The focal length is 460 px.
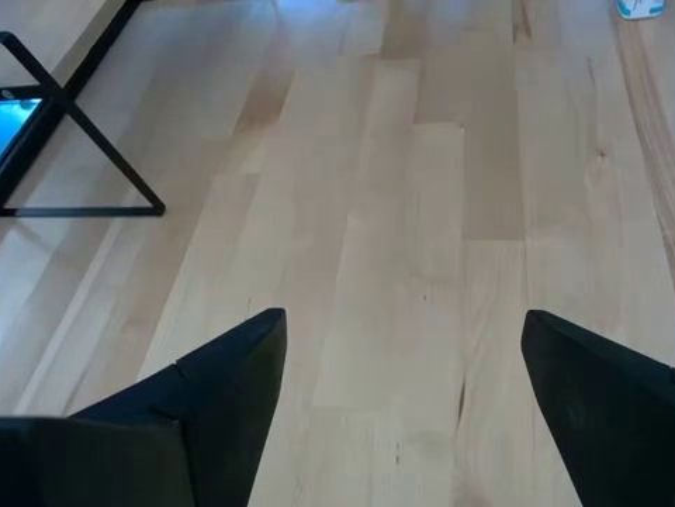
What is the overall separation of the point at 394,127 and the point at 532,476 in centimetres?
31.1

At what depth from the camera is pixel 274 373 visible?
9.9cm

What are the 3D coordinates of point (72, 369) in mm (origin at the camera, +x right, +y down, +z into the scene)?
(-208, 91, 367)

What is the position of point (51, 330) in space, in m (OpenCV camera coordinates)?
(-0.241, 0.065, 0.394)

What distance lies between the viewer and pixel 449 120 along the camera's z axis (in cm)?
42.0

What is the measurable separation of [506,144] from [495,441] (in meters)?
0.247

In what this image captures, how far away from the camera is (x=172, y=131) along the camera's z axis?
0.506 m

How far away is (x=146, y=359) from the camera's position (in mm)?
356

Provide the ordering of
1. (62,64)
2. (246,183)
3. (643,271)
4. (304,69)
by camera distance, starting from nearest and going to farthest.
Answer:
(643,271)
(62,64)
(246,183)
(304,69)

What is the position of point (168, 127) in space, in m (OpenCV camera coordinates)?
(-0.186, -0.138, 0.511)

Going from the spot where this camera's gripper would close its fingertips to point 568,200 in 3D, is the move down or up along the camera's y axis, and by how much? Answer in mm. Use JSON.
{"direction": "up", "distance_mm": 61}

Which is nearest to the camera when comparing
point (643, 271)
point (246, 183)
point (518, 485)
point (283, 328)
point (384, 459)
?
point (283, 328)

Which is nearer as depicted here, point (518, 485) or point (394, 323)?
point (518, 485)

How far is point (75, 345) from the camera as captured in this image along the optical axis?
0.379 metres

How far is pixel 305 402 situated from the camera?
1.012ft

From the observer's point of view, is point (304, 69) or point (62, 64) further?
point (304, 69)

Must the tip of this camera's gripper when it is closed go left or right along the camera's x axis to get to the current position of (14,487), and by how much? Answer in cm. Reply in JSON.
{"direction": "left", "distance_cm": 4.3}

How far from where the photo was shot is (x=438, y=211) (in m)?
0.367

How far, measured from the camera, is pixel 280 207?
41.0cm

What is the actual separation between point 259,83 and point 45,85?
0.784ft

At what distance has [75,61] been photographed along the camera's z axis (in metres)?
0.348

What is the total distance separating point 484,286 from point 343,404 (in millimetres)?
129

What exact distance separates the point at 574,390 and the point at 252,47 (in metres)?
0.576

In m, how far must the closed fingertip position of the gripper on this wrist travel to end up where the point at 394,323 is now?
0.219

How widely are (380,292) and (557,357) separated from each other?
0.254 meters

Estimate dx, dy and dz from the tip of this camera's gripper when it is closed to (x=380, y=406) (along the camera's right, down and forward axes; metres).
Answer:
(0.012, 0.080, 0.186)

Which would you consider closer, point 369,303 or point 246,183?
point 369,303
